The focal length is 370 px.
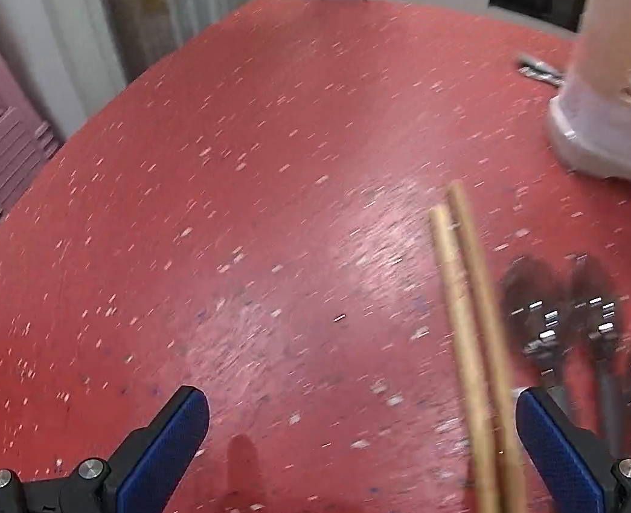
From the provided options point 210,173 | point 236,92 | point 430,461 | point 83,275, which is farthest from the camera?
point 236,92

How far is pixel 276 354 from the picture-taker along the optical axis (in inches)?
5.85

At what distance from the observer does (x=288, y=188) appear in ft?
0.681

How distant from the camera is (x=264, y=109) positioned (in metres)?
0.267

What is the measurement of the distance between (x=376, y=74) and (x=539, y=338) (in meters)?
0.255

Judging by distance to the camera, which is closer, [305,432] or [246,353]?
[305,432]

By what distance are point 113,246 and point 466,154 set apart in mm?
223

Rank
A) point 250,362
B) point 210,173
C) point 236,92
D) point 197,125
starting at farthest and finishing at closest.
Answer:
1. point 236,92
2. point 197,125
3. point 210,173
4. point 250,362

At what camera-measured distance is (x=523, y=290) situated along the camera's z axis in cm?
14.7

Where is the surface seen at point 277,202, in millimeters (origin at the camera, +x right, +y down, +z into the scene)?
(-21, -30, 202)

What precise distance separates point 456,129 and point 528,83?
5.64 inches

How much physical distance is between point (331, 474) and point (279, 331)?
0.063m

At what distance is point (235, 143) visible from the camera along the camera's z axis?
241mm

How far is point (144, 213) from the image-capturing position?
208 mm

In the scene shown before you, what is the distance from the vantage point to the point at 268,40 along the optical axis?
14.52 inches

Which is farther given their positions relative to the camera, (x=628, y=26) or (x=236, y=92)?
(x=236, y=92)

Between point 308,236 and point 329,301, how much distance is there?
0.127ft

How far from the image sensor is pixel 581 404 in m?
0.119

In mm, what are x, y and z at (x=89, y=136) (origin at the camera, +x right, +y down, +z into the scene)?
(-209, -111, 283)

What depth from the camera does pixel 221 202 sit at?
0.676 ft

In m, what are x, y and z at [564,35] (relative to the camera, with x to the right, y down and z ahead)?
(1.185, -1.148, 1.312)

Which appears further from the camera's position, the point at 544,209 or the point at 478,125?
the point at 478,125
